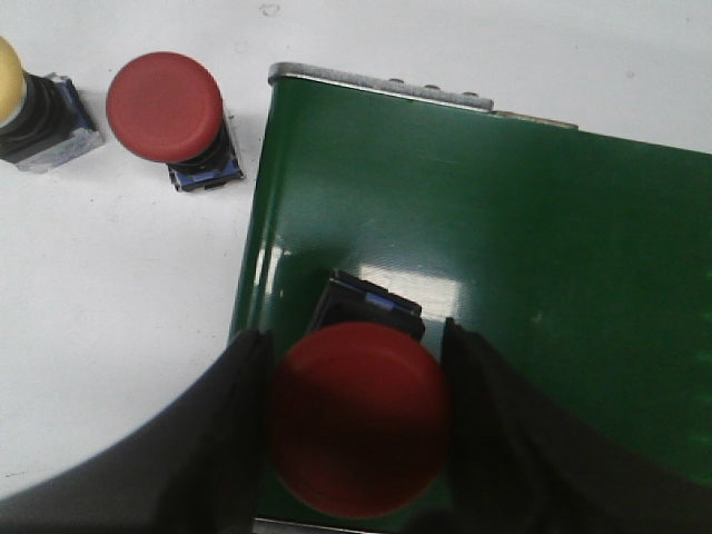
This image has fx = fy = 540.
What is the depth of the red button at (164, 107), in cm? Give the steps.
Real size ≈ 3.8 cm
Edges: (107, 107), (221, 107)
Size in pixels = 221 − 107 = 114 px
Distance from the camera = focal length × real size ÷ size in pixels = 540 × 3.8 ÷ 114 = 18.0 cm
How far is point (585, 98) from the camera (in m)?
0.275
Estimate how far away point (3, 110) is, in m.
0.185
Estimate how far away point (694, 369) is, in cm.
19.8
